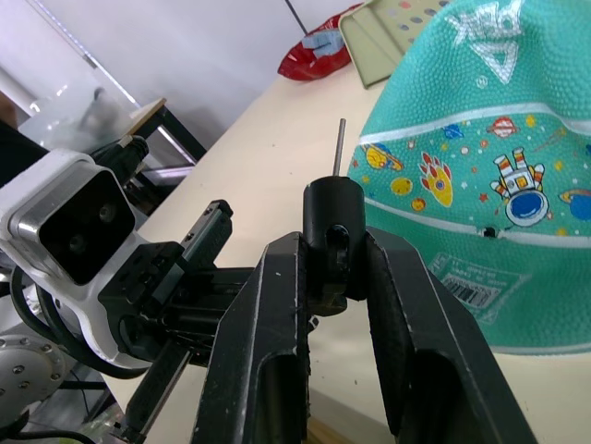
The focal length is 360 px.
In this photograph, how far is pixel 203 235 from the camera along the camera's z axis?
198 mm

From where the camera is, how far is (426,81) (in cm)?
17.1

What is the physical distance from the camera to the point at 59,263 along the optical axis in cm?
14.6

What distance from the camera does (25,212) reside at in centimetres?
13.8

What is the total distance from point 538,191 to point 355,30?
1.300 feet

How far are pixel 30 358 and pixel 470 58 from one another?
0.969 feet

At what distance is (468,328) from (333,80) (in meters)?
0.632

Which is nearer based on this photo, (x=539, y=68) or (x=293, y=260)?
(x=293, y=260)

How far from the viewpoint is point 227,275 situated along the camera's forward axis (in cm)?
17.0

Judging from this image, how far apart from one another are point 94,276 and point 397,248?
0.471 ft

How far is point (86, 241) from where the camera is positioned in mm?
157

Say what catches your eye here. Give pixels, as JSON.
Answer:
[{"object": "ball", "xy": [479, 193]}, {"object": "needle", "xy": [339, 146]}]

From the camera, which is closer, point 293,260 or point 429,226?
point 293,260

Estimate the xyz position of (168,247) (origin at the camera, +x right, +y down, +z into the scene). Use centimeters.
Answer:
(-6.5, 1.6, 18.1)

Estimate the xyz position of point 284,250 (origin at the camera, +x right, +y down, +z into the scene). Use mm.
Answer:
(-3, 8, 86)

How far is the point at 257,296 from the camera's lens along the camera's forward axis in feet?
0.229

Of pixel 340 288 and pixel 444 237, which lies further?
pixel 444 237

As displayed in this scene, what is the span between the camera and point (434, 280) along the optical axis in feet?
0.235
